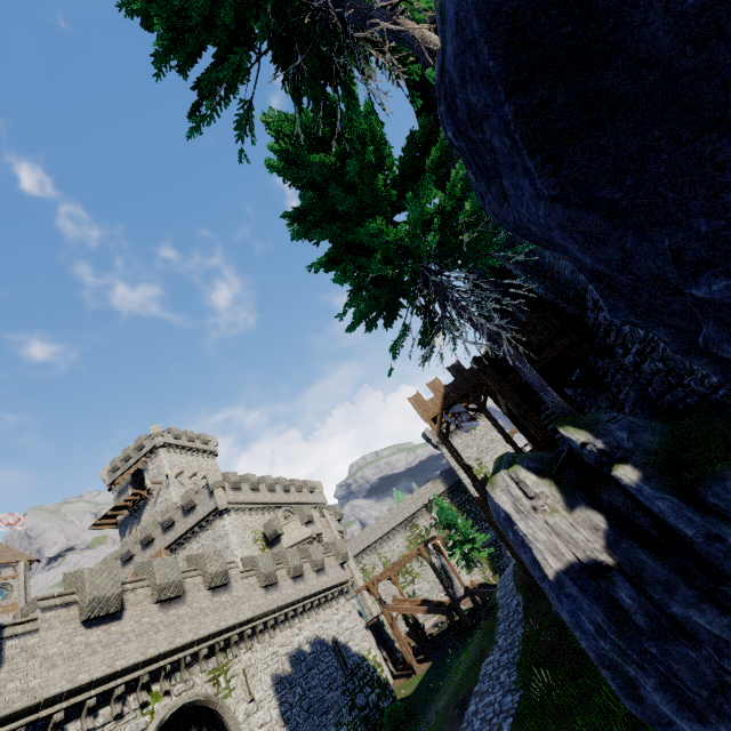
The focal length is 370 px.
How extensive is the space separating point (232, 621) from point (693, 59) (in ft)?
78.8

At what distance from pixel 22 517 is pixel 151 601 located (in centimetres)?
5645

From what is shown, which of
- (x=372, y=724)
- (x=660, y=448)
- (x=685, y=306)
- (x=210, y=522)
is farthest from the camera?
(x=210, y=522)

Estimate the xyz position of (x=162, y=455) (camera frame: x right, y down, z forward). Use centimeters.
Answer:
(-2725, 1205, 4912)

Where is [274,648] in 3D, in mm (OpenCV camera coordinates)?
(-5089, 15843, 20484)

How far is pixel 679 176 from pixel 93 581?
20.0 m

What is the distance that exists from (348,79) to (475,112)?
480 centimetres

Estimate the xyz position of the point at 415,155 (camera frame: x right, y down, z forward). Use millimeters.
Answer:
(1206, -5089, 8875)

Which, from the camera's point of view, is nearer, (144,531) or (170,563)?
(170,563)

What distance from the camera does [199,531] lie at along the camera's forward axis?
35750 millimetres

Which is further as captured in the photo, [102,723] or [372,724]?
[372,724]

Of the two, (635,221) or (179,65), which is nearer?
(635,221)

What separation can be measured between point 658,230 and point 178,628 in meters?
21.5

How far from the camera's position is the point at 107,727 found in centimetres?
1272

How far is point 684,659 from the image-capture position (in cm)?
455

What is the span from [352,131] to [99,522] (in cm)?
5773

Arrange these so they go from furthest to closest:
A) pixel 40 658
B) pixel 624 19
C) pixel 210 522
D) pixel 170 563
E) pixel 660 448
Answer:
pixel 210 522 → pixel 170 563 → pixel 40 658 → pixel 660 448 → pixel 624 19

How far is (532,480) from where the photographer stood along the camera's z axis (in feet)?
23.0

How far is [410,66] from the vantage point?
22.0 feet

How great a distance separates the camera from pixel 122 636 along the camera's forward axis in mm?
14406

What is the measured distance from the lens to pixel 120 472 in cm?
5050

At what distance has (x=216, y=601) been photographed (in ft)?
61.7

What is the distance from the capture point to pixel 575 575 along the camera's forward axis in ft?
18.5
